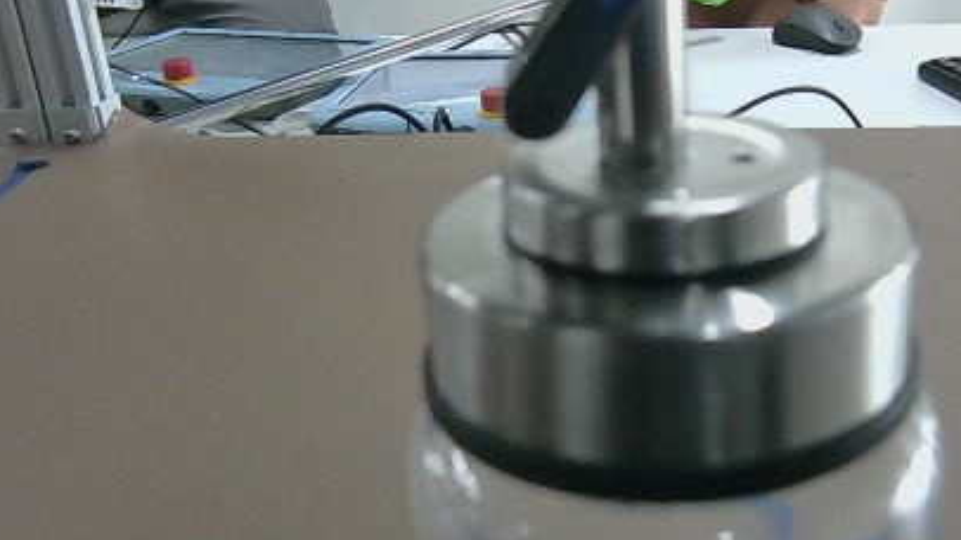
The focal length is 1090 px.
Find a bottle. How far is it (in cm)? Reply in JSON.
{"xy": [675, 467], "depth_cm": 10.7}
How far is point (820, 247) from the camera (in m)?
0.114
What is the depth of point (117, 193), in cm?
59.0
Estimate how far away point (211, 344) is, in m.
0.434
